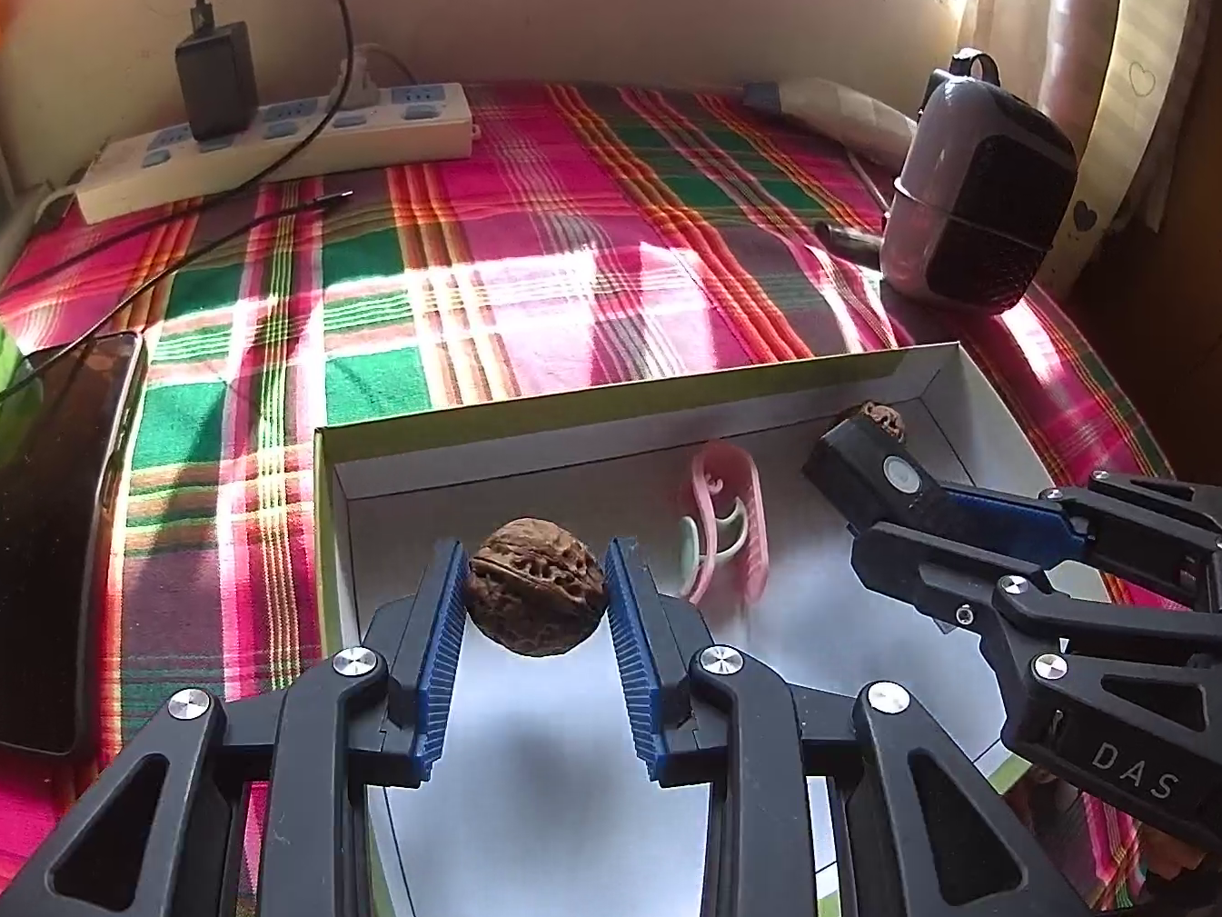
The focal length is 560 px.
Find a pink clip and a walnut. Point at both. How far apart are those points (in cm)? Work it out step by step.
Pink clip: at (724, 473), depth ≈ 15.8 cm
Walnut: at (532, 587), depth ≈ 10.5 cm
Difference in the image plane ≈ 5.8 cm
Depth difference = 15.8 - 10.5 = 5.3 cm
Total distance = √(difference in the image plane² + depth difference²) = √(5.8² + 5.3²) = 7.9 cm
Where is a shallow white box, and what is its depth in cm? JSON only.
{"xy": [537, 853], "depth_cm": 10.3}
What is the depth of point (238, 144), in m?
0.264
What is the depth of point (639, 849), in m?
0.105
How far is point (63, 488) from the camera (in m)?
0.140
